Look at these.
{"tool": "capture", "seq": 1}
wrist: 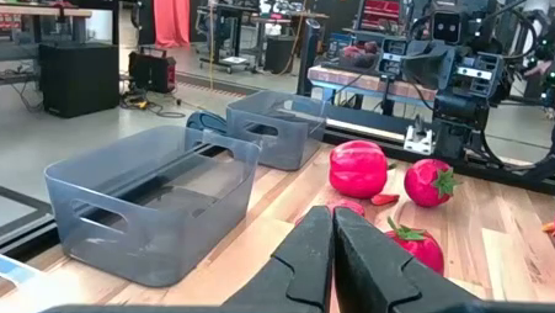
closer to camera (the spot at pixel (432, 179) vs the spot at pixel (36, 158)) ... spot at pixel (432, 179)
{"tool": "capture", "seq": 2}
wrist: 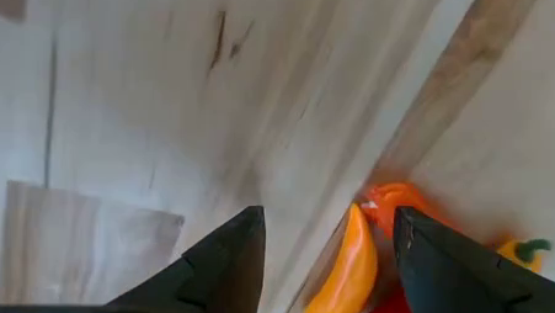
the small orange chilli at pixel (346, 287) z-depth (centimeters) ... 12.2
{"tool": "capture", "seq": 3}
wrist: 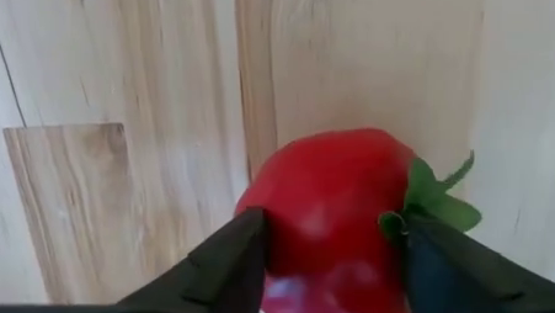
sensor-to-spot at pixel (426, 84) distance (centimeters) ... 14.5
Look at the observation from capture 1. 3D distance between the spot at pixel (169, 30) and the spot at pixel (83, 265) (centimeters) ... 484.3
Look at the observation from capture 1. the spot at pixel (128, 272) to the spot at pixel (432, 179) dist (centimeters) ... 39.0
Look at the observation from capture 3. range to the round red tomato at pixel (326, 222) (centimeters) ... 9.5
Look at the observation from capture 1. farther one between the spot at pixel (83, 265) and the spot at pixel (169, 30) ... spot at pixel (169, 30)
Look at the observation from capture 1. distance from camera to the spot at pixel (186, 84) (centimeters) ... 479.6
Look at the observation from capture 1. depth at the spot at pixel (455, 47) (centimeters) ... 54.3
